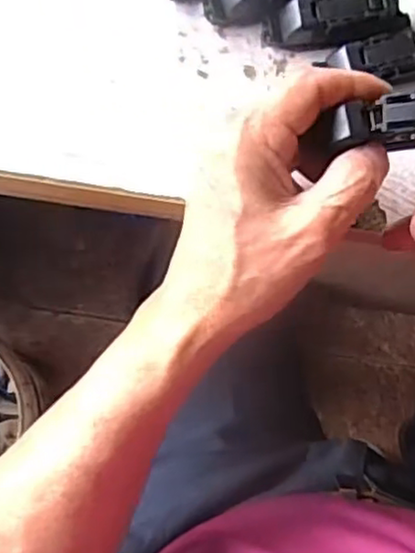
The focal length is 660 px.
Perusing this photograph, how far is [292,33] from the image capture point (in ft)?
1.204

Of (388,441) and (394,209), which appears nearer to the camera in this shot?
(394,209)

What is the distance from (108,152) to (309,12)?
0.128 m

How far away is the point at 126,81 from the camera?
37.5 centimetres

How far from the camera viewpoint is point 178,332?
0.295 meters

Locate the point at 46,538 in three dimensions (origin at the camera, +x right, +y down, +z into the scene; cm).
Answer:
(-7.8, 12.8, 31.4)

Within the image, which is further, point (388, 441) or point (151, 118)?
point (388, 441)

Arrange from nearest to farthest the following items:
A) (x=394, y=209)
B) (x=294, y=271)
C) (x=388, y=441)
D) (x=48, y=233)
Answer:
(x=294, y=271), (x=394, y=209), (x=388, y=441), (x=48, y=233)

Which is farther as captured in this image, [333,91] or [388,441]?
[388,441]

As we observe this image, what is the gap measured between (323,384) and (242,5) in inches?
30.29

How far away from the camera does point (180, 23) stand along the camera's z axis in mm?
381

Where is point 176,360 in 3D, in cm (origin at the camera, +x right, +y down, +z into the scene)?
(-1.3, 3.8, 29.4)

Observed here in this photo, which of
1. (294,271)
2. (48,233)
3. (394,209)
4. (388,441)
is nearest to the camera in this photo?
(294,271)

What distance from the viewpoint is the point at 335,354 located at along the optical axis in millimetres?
1061

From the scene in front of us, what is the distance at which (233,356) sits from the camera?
520 mm

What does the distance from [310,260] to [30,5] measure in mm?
217

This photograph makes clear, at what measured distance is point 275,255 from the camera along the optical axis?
0.925ft

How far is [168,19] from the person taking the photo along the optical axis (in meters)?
0.382

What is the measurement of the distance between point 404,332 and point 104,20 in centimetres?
87.9

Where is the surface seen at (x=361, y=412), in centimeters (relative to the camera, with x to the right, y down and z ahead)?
(25.5, 22.5, 105.1)

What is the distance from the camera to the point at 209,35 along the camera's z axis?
1.247 ft

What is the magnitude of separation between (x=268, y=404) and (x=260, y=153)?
0.296m

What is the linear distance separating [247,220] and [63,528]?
0.567ft
